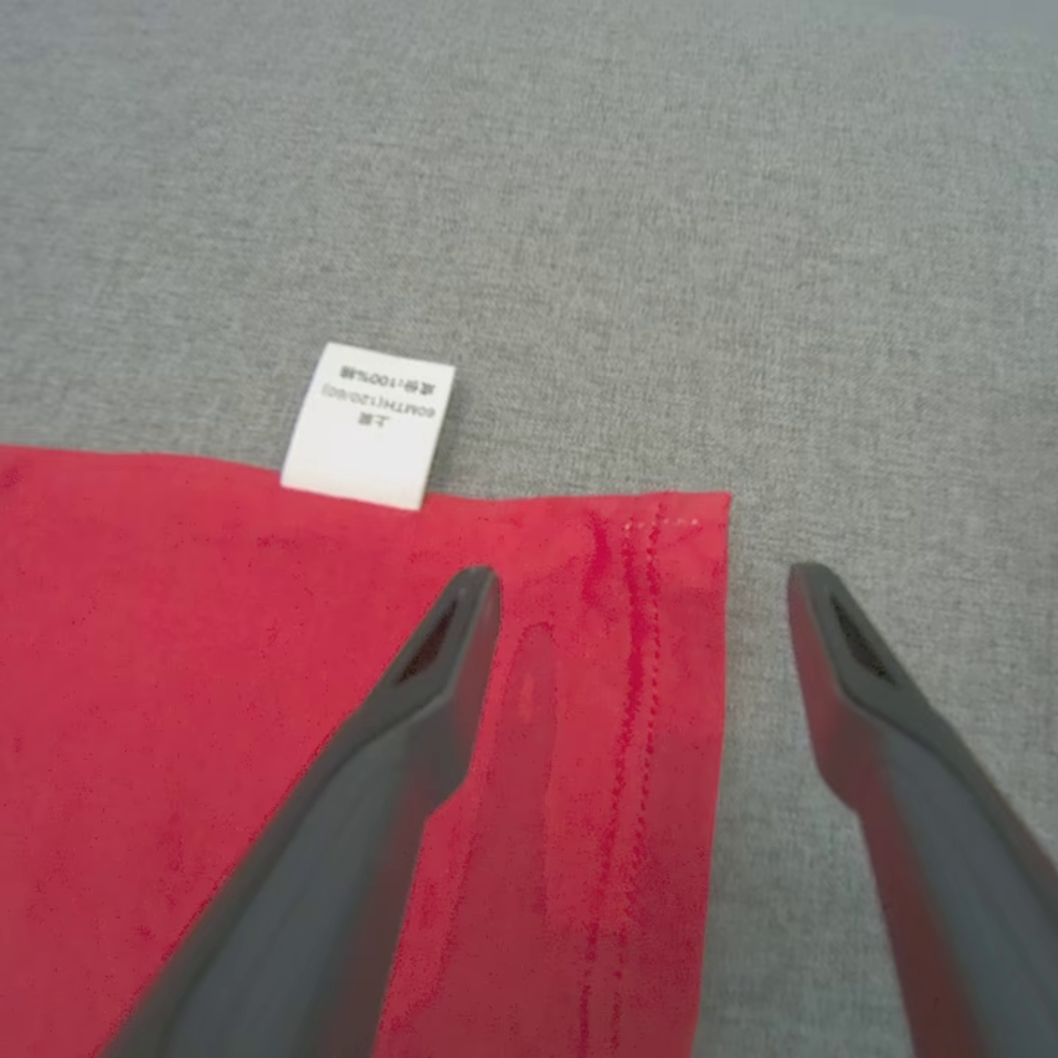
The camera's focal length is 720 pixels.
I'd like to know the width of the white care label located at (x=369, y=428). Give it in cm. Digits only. 2.9
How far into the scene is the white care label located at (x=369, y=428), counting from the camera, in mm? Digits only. 142
